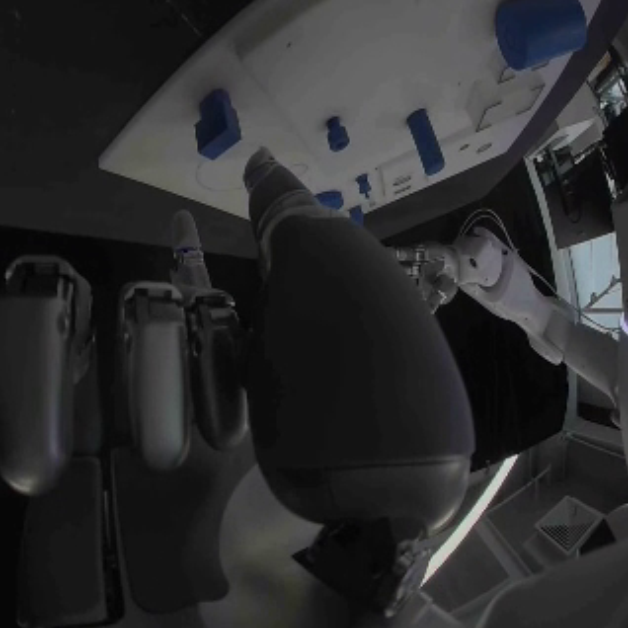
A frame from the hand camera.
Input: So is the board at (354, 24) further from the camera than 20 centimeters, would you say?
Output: no
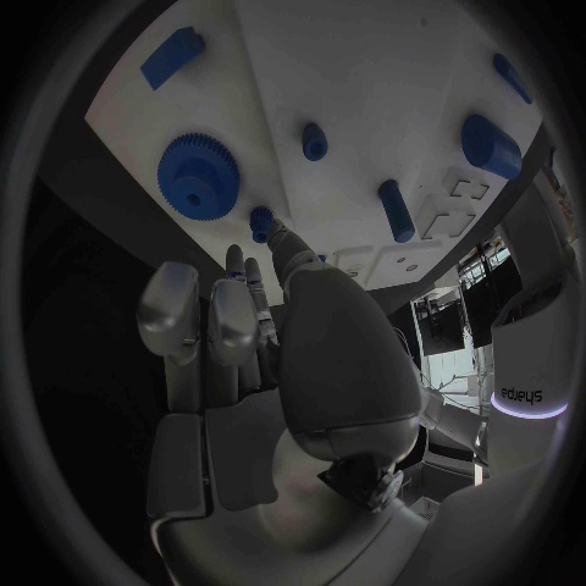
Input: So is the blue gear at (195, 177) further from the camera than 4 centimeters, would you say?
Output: yes
